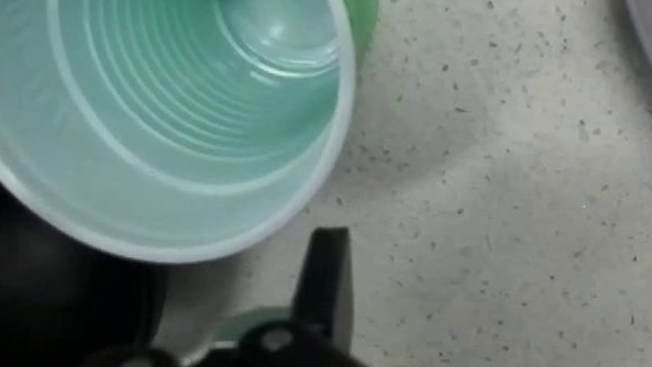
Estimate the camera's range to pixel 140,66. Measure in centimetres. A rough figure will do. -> Approximately 24 cm.
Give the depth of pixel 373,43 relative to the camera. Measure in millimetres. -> Roughly 280 mm.
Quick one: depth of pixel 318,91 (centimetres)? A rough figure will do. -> It's roughly 27 cm from the lens.
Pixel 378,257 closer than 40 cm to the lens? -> yes
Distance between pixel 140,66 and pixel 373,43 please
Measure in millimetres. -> Close to 82 mm.
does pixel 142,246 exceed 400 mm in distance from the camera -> no
